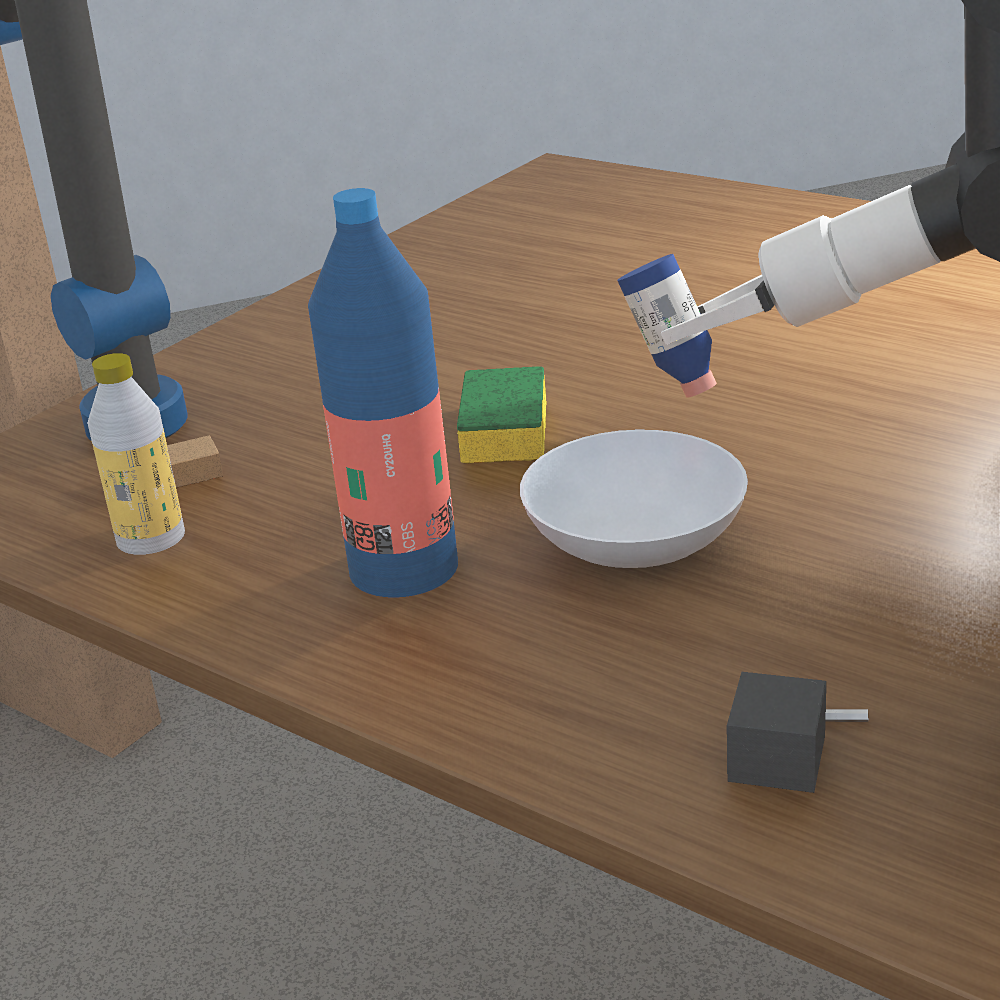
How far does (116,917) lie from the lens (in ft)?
7.404

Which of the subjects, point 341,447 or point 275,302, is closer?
point 341,447

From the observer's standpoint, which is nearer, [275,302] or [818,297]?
[818,297]

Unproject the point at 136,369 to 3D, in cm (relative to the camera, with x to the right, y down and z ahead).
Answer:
(-33.9, -12.2, 146.9)

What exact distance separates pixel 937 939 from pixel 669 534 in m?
0.456

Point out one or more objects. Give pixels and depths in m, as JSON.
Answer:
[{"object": "bottle", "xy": [133, 461], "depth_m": 1.271}, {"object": "block", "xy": [776, 731], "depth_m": 0.975}]

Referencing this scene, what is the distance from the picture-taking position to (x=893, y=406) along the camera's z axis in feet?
4.698

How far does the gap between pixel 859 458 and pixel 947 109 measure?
11.890 ft

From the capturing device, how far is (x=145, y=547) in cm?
131.0

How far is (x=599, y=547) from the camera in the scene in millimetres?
1180

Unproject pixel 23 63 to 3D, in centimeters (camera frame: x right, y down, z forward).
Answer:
(-115.5, -105.8, 381.4)

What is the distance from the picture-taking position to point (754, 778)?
3.276 ft

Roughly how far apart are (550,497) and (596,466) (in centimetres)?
5.6

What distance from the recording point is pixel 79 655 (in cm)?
247.8

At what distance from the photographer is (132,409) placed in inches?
49.58

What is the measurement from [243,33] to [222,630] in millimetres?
3043

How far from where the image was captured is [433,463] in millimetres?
1187

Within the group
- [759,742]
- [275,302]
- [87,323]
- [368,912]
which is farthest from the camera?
[368,912]
